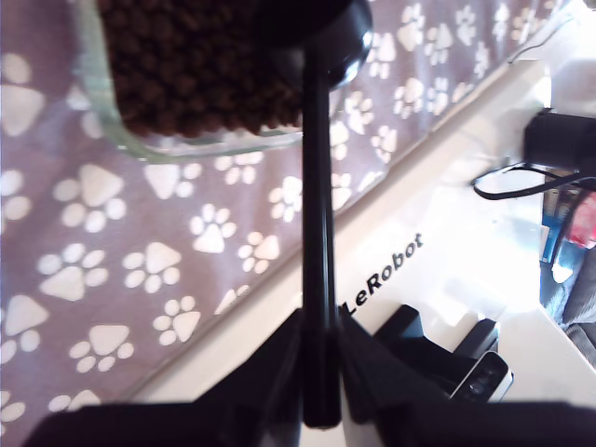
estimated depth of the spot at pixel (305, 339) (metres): 0.109
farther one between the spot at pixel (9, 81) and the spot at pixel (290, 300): spot at pixel (290, 300)
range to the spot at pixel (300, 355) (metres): 0.109
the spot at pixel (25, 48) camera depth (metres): 0.172
